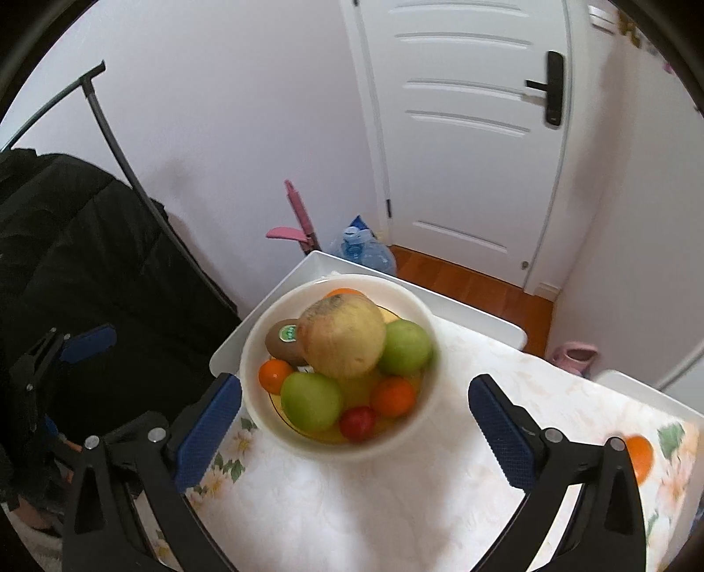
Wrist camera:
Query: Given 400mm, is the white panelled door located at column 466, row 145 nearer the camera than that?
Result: No.
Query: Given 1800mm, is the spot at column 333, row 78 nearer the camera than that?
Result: Yes.
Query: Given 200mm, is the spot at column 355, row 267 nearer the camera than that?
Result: No.
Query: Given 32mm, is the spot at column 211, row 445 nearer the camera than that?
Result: No.
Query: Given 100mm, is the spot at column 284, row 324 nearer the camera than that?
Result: No.
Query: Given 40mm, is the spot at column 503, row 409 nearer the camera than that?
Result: No.
